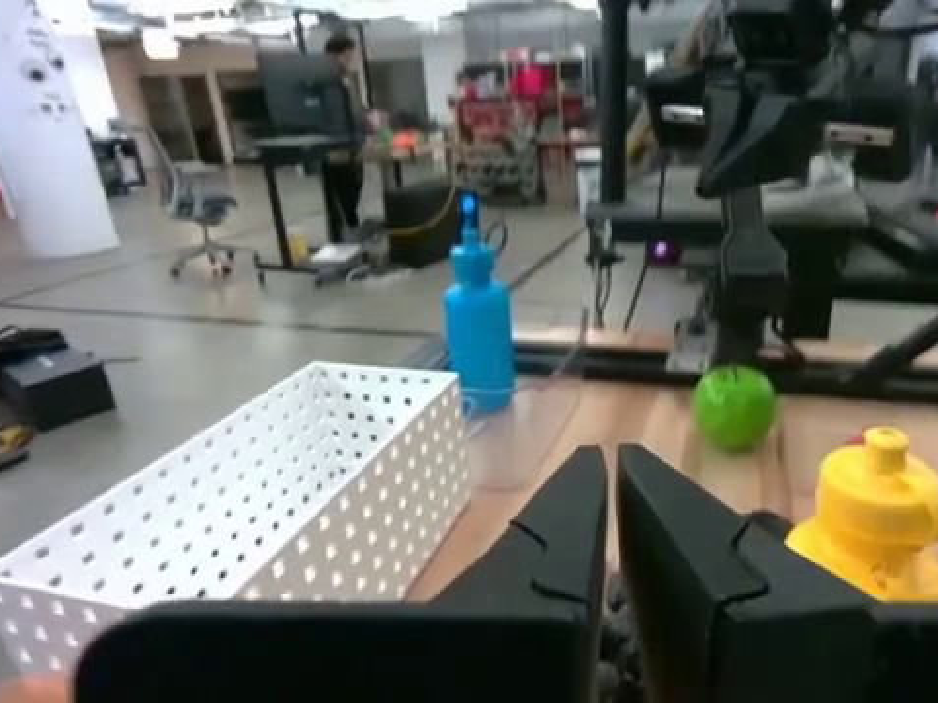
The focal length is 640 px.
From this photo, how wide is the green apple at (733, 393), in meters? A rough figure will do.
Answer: Somewhere near 0.07 meters.
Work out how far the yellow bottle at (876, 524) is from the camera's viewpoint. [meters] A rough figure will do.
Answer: It's 0.25 meters away.
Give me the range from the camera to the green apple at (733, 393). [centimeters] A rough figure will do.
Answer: 60 centimeters, roughly.
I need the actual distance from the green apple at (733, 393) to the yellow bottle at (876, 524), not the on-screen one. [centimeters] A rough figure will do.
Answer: Just about 36 centimeters.
